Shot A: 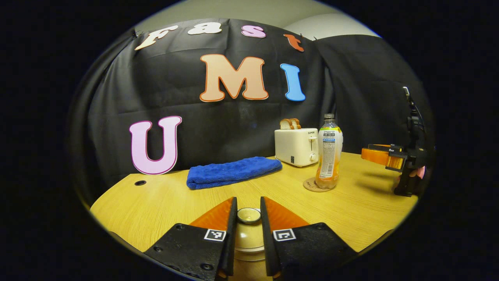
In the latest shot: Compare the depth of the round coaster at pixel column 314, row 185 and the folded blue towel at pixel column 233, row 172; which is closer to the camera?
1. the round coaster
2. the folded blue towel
1
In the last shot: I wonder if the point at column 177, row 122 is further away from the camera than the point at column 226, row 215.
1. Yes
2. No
1
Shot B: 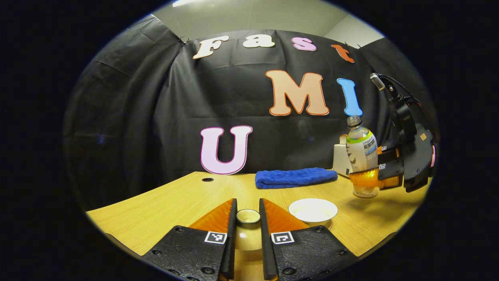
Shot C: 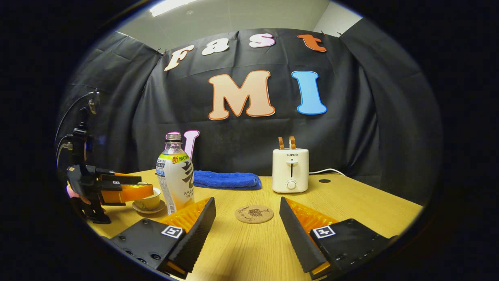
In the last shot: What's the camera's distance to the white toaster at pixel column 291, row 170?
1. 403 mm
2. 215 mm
1
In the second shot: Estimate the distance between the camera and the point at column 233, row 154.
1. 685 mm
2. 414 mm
1
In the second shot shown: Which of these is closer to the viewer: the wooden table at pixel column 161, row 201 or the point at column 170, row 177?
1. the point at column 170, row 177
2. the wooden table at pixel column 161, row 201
2
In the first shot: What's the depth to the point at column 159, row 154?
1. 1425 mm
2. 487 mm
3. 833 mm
2
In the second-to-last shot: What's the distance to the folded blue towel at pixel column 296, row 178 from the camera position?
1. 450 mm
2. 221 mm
1
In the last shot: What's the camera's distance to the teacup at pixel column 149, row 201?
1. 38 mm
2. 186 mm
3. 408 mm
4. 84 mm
2
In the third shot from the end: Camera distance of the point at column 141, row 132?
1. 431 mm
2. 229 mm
1
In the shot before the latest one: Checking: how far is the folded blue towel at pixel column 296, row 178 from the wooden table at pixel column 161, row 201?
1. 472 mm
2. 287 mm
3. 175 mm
1
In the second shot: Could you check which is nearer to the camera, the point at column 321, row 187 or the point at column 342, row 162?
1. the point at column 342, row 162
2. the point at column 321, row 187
2
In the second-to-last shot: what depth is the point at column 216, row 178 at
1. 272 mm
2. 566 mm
2
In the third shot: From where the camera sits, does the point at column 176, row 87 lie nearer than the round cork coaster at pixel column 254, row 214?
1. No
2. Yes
1
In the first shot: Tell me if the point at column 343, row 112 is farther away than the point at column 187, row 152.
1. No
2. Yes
2
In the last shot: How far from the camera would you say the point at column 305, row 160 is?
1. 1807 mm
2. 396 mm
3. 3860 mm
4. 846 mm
2
